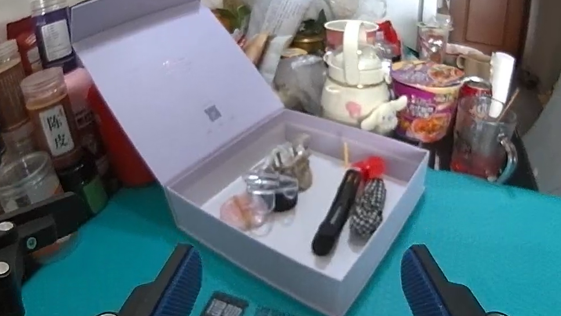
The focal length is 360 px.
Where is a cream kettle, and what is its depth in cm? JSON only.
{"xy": [355, 89], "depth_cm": 46.9}
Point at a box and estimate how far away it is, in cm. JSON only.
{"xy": [201, 115], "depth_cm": 43.3}
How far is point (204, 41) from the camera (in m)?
0.482
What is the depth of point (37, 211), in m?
0.117
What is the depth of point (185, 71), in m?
0.444
